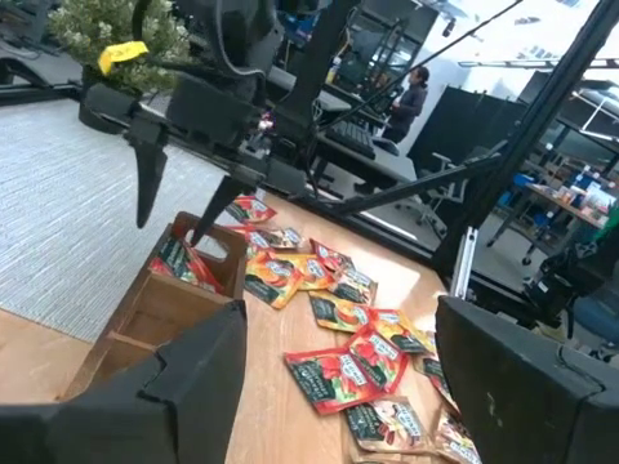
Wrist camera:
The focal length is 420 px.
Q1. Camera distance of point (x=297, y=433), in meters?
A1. 0.300 m

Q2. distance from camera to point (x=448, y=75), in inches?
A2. 179.8 in

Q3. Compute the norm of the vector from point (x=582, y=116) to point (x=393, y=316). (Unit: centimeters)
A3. 497.4 cm

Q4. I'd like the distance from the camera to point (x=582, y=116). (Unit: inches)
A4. 174.8 in

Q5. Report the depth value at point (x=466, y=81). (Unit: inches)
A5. 178.3 in

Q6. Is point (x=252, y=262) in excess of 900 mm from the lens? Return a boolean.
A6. false

